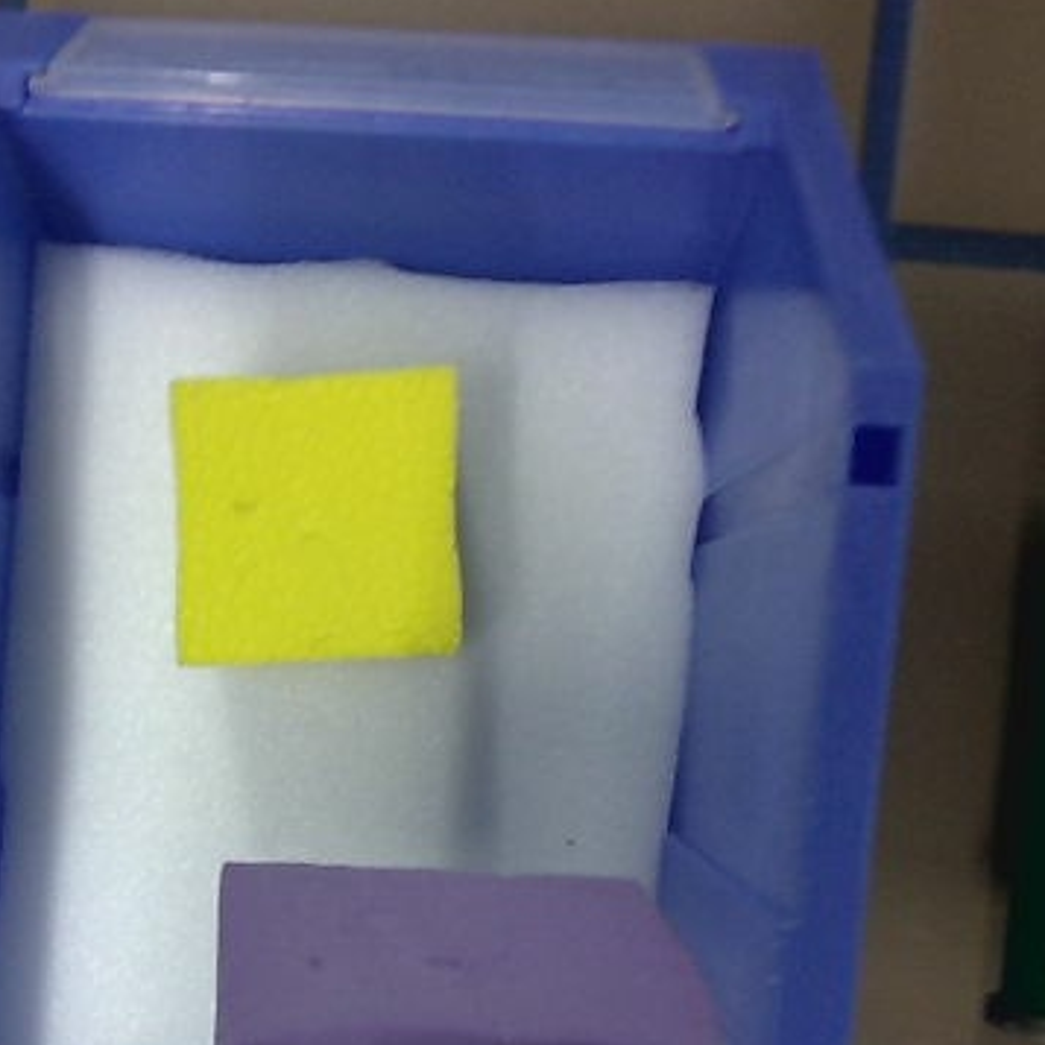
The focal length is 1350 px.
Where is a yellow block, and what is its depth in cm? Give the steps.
Position in the image: (314, 481)
Endpoints: (313, 379), (321, 657)
Span in pixels = sqrt((321 - 313)^2 + (657 - 379)^2) = 278 px
Real span ≈ 5.6 cm
Distance from the camera = focal length * real span / span in pixels = 1350 * 5.6 / 278 = 27.2 cm
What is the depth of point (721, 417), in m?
0.320
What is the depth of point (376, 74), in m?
0.302
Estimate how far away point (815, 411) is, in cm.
24.8
